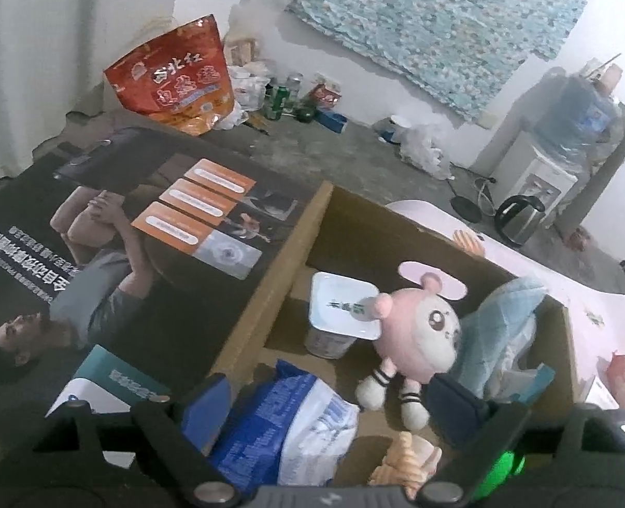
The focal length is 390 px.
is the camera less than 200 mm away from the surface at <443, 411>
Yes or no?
yes
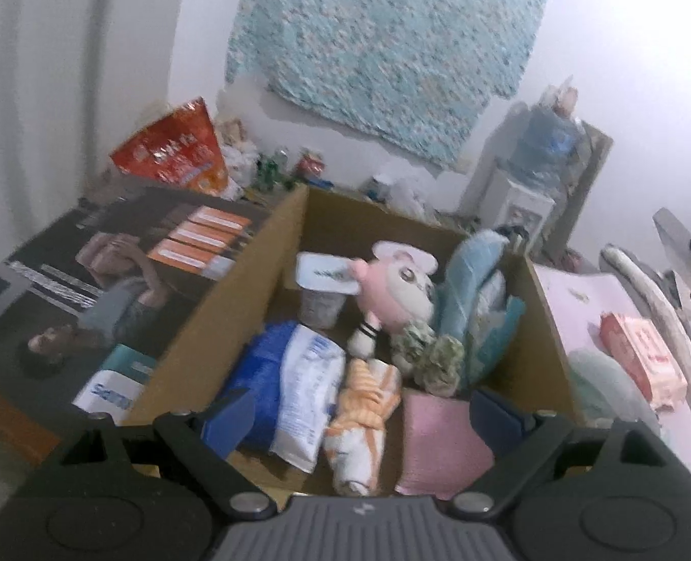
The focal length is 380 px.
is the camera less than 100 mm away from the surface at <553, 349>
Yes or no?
no
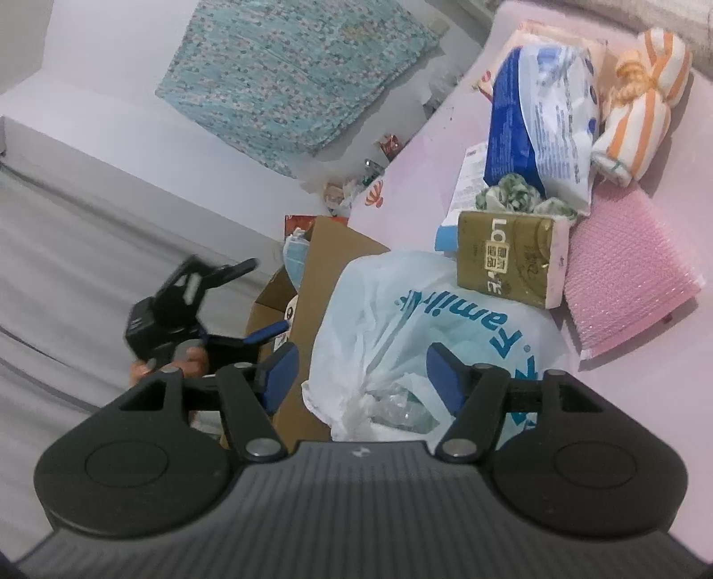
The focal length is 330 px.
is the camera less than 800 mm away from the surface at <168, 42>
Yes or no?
no
